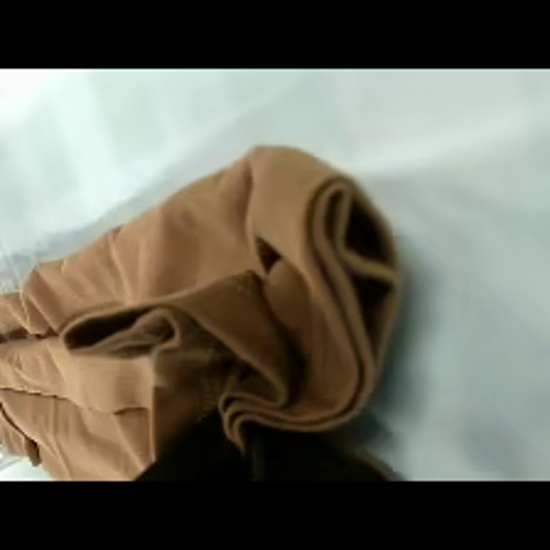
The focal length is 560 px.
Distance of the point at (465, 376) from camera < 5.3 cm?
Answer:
no
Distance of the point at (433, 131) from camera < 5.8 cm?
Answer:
no
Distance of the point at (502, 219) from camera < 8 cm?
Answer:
no
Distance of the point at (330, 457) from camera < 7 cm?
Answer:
no
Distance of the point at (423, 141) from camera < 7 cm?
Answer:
no
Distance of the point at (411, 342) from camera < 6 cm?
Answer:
no
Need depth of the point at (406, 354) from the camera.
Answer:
roughly 14.2 cm
